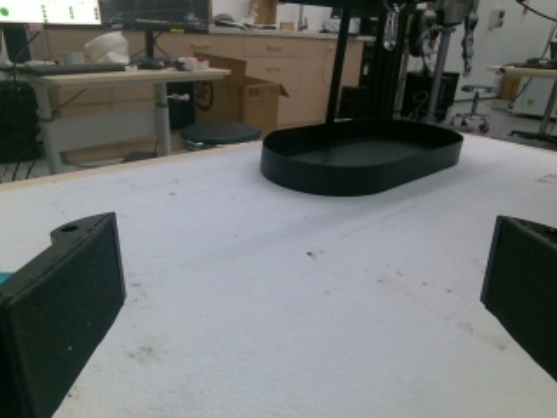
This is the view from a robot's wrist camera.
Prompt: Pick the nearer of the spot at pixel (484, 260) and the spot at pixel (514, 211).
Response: the spot at pixel (484, 260)

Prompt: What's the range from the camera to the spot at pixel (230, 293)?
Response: 21.7 centimeters

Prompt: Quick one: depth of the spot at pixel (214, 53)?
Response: 255.1 centimeters

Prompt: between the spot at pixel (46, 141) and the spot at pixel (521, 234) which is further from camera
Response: the spot at pixel (46, 141)

